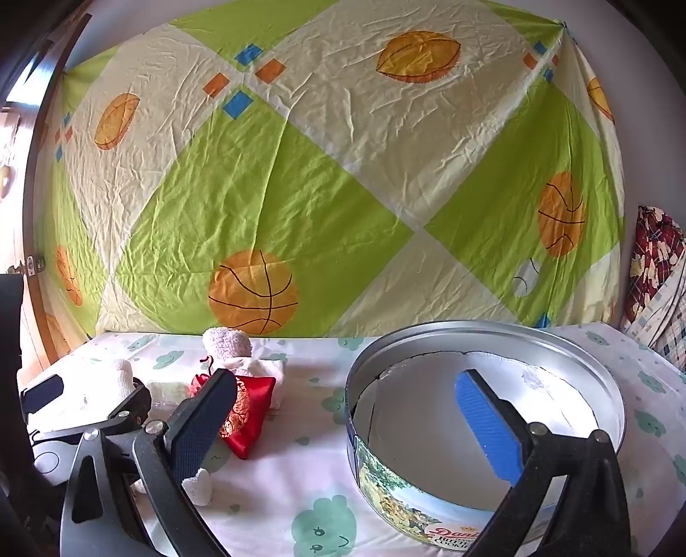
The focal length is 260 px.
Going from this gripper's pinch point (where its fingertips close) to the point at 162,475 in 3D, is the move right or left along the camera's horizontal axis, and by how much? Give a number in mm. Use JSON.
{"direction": "left", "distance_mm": 50}

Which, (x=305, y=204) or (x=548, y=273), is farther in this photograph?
(x=548, y=273)

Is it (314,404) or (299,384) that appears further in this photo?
(299,384)

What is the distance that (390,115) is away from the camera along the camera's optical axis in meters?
0.301

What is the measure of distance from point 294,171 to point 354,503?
373 mm

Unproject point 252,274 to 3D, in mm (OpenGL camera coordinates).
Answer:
(-137, 31, -368)

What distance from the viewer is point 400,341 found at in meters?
0.302

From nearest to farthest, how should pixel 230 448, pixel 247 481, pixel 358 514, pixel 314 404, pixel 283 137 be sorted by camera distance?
pixel 358 514
pixel 247 481
pixel 230 448
pixel 314 404
pixel 283 137

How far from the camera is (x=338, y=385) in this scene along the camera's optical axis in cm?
30.9

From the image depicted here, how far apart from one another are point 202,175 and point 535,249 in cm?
55.7

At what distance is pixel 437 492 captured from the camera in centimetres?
15.3

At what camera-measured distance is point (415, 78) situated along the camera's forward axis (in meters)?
0.281

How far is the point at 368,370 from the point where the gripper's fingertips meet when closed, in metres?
0.149

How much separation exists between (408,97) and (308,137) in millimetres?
157

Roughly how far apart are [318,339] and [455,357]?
214mm

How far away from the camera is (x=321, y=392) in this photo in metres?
0.295

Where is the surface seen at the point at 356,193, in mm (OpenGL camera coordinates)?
(14, 136, -335)

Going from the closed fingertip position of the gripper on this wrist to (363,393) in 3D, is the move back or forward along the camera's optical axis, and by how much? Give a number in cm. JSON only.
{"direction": "forward", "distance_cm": 13.7}

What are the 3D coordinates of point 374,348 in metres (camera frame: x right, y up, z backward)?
(0.029, -0.055, -0.271)

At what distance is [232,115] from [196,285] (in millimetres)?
271

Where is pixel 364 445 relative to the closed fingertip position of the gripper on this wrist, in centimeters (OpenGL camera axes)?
(1.0, -5.2, -0.7)

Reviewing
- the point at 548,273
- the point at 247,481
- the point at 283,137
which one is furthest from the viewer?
the point at 548,273

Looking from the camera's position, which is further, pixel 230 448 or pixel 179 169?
pixel 179 169

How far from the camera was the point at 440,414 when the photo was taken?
239 mm

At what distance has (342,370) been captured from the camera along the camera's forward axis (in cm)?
33.9

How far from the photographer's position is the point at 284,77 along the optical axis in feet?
0.915

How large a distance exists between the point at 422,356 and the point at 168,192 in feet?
1.476
